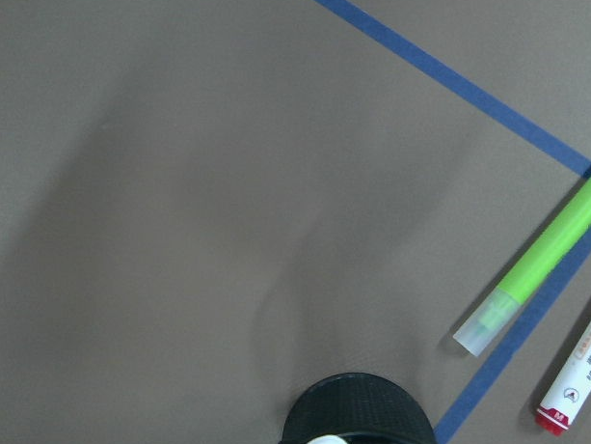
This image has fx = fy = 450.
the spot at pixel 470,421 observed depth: 24 centimeters
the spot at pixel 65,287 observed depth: 26 centimeters
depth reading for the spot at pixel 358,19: 26 centimeters
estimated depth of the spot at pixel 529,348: 24 centimeters
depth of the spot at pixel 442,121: 25 centimeters
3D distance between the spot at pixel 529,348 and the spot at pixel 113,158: 26 centimeters
